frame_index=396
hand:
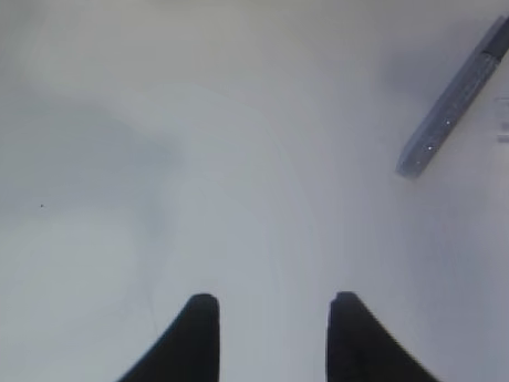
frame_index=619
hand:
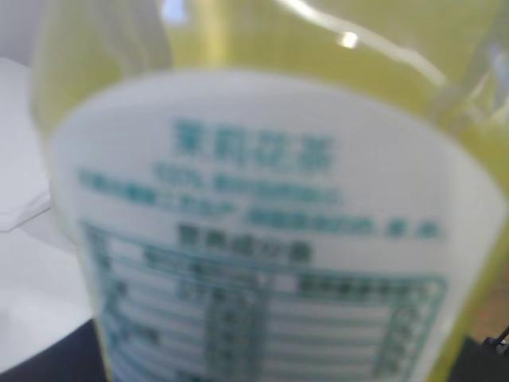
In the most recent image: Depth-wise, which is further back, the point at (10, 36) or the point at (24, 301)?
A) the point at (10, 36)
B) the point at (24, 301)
A
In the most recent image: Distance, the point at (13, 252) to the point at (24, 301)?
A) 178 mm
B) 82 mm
B
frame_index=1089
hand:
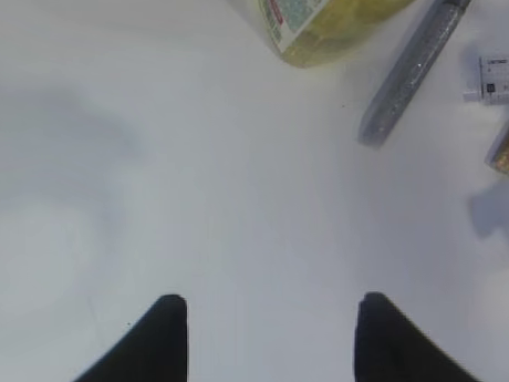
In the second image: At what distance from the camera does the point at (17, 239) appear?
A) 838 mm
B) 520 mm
B
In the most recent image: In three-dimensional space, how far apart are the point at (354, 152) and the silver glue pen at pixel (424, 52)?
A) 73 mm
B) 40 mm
A
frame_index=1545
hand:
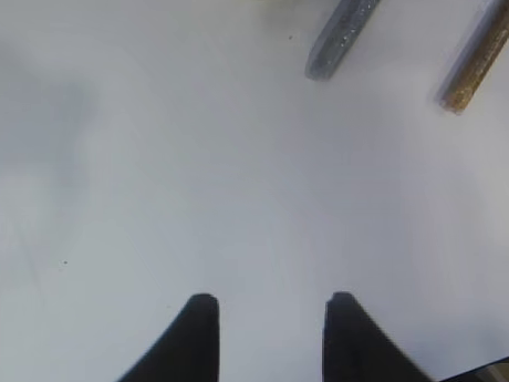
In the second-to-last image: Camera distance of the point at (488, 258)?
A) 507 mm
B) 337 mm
B
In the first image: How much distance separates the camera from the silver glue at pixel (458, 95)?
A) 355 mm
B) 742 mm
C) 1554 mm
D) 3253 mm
A
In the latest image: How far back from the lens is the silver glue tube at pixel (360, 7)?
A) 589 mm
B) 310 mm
B
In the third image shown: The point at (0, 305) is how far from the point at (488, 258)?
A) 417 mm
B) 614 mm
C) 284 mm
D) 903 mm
C
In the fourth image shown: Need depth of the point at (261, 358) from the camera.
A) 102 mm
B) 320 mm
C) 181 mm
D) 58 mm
B
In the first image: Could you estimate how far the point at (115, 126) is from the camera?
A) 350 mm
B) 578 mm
A
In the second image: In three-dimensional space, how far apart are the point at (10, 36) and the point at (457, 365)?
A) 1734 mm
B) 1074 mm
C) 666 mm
B
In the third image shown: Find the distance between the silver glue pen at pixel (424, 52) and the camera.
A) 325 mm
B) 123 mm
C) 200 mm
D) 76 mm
A
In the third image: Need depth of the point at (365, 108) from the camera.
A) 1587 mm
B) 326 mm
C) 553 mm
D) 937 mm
B
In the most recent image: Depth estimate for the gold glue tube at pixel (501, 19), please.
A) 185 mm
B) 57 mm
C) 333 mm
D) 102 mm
C
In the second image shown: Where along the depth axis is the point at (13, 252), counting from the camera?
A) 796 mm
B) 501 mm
B
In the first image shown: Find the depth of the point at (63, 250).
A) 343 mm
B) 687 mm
A
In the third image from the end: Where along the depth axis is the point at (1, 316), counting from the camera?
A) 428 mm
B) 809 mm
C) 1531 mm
A
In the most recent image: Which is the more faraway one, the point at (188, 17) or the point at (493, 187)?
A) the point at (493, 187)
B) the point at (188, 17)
A
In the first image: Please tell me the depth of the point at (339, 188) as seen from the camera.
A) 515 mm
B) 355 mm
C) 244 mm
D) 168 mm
B
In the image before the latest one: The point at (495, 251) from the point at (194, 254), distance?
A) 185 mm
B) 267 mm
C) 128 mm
A
